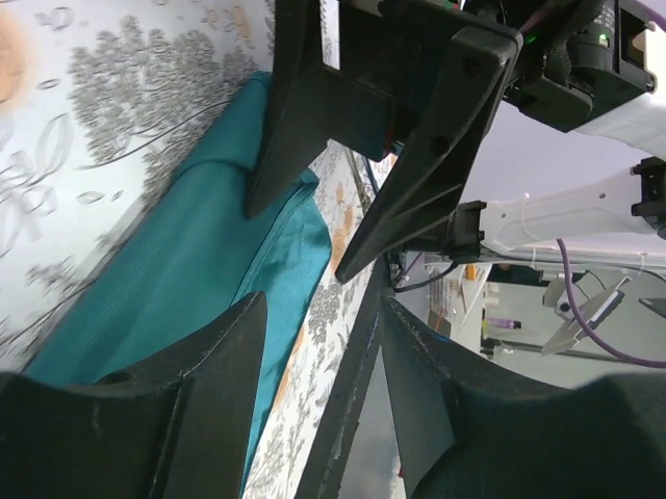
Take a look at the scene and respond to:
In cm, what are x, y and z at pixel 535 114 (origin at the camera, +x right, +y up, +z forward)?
(13.6, 8.9, 26.1)

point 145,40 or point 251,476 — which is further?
point 251,476

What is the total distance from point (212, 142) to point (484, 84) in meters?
0.12

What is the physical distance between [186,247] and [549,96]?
227 mm

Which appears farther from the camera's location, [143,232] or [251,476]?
[251,476]

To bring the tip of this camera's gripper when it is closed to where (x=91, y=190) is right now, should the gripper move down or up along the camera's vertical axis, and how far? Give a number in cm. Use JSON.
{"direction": "up", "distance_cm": 4.0}

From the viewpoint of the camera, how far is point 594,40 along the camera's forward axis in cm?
23.4

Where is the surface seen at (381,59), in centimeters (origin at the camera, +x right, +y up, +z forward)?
(2.7, 9.2, 19.4)

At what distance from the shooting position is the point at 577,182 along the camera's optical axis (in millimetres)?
788

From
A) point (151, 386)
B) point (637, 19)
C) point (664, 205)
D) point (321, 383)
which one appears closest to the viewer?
point (151, 386)

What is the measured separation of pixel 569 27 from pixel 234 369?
244mm

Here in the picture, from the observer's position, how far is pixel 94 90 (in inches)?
5.53

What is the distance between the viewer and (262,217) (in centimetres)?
24.2

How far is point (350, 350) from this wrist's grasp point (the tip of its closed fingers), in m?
0.32

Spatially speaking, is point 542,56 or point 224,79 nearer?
point 224,79

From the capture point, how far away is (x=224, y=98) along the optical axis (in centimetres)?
21.0

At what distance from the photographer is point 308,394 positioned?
13.63 inches

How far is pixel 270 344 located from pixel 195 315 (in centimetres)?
7.5

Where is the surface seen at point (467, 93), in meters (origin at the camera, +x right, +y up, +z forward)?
(0.055, 0.062, 0.157)

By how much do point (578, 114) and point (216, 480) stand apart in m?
0.28

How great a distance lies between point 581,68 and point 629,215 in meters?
0.27

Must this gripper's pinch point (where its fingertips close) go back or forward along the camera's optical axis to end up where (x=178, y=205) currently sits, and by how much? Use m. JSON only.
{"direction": "forward", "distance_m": 0.023}

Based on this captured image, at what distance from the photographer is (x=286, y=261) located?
0.28m

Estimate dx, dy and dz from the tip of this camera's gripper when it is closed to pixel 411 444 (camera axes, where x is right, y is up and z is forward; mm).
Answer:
(21, -26, -57)

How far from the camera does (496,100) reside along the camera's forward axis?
0.548 ft

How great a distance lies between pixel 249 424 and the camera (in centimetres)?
12.0

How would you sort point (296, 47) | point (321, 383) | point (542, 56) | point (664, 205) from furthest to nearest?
point (664, 205) > point (321, 383) > point (542, 56) > point (296, 47)
